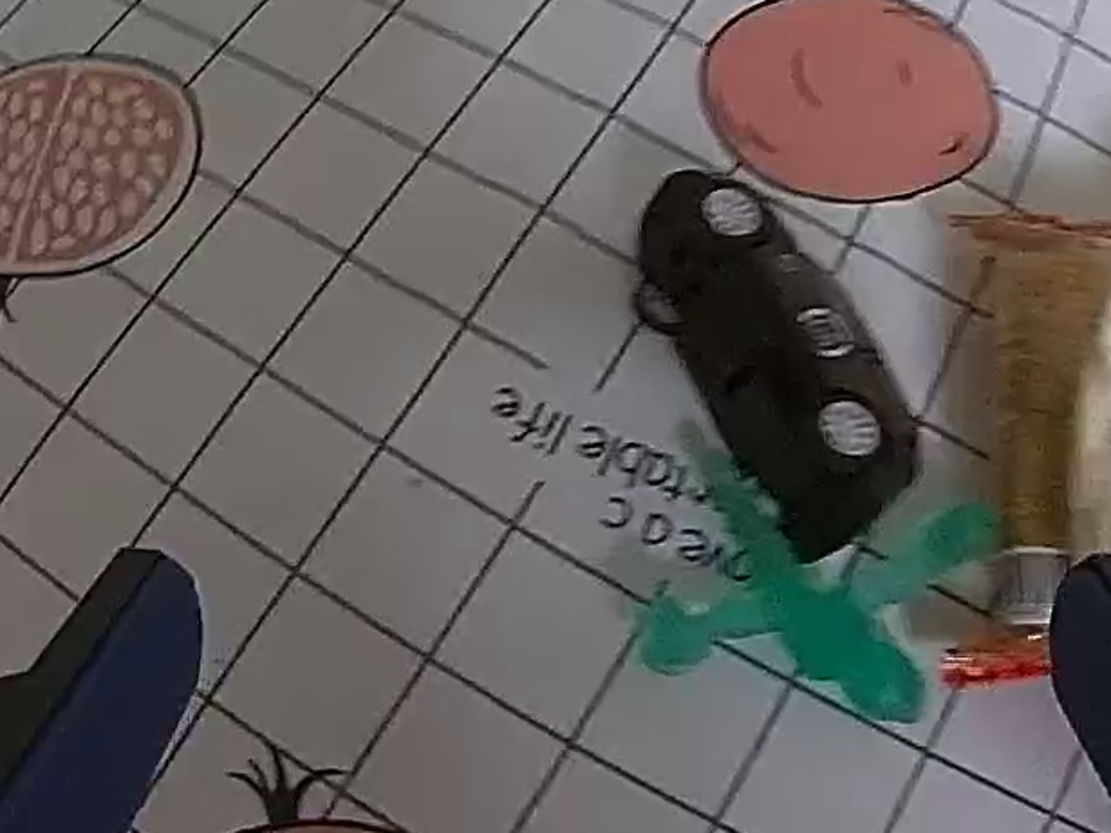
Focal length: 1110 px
width of the black toy car at column 779, row 364 in scene: 3.2cm
the black toy car at column 779, row 364 observed depth: 18.8cm
d(the pomegranate-print grid cloth at column 80, row 132, the black toy car at column 779, row 364): 16.4cm
